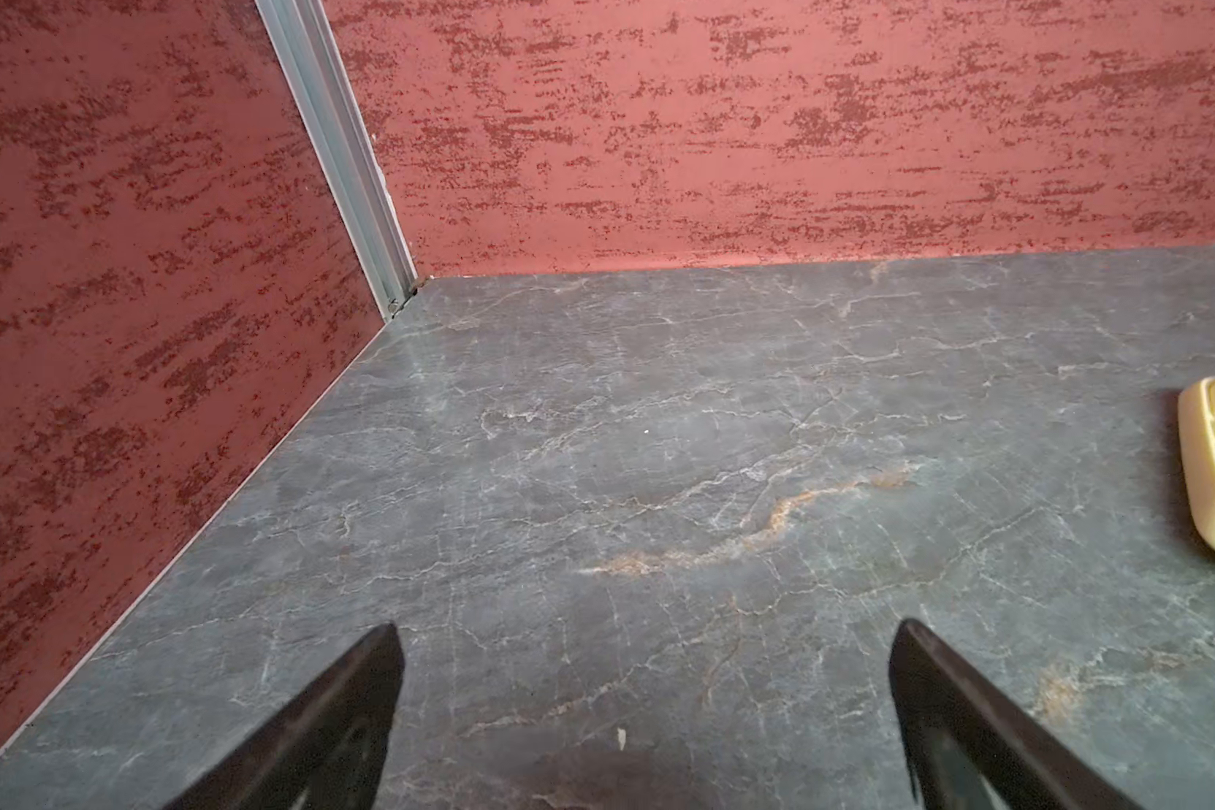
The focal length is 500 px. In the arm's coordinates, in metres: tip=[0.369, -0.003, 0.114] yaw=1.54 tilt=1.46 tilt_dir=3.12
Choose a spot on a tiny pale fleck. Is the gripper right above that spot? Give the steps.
Tiny pale fleck: at (622, 738)
Spot straight below the gripper: below the image
Offset right in the image ≈ -0.014 m
Offset up in the image ≈ 0.030 m
Image right, in the arm's axes = (cos(yaw), sin(yaw)) = (cos(1.54), sin(1.54)) = (0.031, 1.000)
Image up, in the arm's axes = (-sin(yaw), cos(yaw)) = (-1.000, 0.031)
Move = offset right * image right + offset up * image up = -0.014 * (0.031, 1.000) + 0.030 * (-1.000, 0.031) = (-0.030, -0.013) m
Target = tip + move = (0.369, -0.003) + (-0.030, -0.013) = (0.339, -0.016) m
Length of the move = sqrt((-0.030)^2 + (-0.013)^2) = 0.033 m
Lined up (within 0.02 m)? 0.033 >= 0.02, so no
